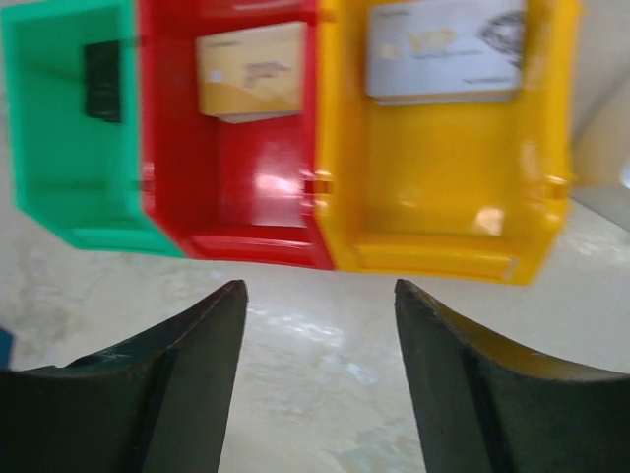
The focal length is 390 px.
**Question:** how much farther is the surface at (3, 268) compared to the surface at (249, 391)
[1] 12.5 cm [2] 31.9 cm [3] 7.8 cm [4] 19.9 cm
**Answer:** [3] 7.8 cm

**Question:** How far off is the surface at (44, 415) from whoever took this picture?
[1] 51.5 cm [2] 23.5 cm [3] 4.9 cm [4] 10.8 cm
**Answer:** [3] 4.9 cm

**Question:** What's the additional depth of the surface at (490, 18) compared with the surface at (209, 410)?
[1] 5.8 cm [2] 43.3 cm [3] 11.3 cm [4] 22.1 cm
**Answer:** [3] 11.3 cm

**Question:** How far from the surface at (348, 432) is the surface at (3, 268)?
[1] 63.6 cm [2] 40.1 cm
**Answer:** [2] 40.1 cm

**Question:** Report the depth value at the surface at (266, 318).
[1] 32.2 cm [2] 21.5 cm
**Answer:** [1] 32.2 cm

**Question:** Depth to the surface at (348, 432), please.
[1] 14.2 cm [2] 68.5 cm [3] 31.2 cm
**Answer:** [3] 31.2 cm

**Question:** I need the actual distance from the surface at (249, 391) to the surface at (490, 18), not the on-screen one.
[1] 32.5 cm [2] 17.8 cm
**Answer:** [1] 32.5 cm

